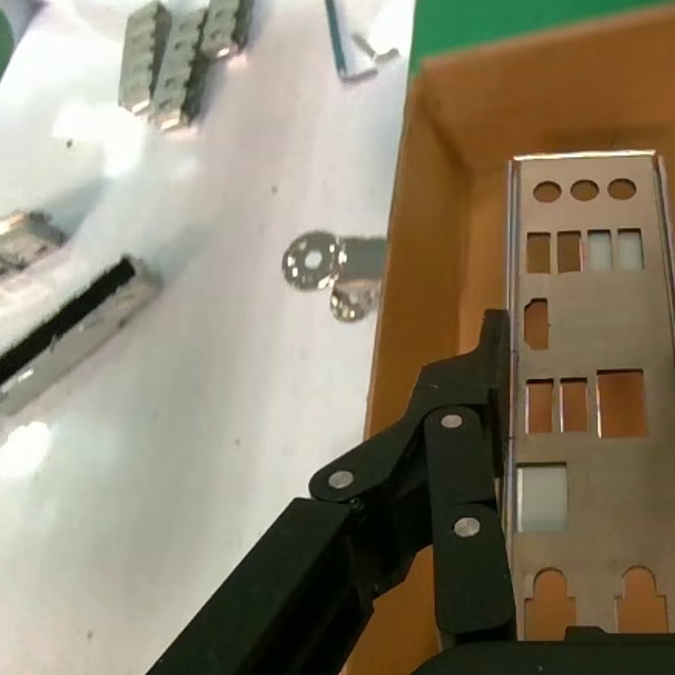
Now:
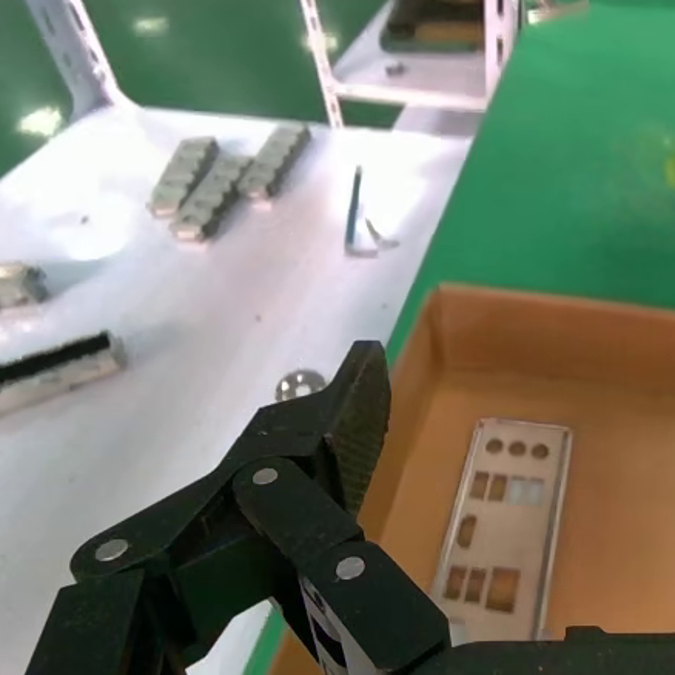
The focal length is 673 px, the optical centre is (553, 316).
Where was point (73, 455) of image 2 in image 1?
[146, 390]
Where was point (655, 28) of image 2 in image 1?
out of view
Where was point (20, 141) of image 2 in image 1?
out of view
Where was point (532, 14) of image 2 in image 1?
out of view
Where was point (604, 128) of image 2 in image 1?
out of view
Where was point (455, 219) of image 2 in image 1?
out of view
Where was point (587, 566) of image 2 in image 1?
out of view
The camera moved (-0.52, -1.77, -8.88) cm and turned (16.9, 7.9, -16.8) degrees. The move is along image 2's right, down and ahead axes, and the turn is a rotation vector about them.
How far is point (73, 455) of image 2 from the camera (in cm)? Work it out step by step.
Match in image 1: (146, 390)
Lens distortion: small
Corrected for the turn = (146, 390) rotated by (-16.9, -7.9, 16.8) degrees = (-57, 459)
Shift in x = -57 − 73 = -130 px
Pixels from centre = -57 − 553 = -610 px
Depth = (focal length × move right − pixels from centre × move ahead) ÷ shift = (673 × (-0.52) − (-610) × (-8.88)) ÷ (-130) = (-349.96 − 5416.8) ÷ (-130) = -5766.76 ÷ (-130) = 44.4 cm
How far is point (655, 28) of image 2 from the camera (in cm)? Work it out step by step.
Match in image 1: out of view, so can't triangulate
Depth by eye ≈ 66.4 cm
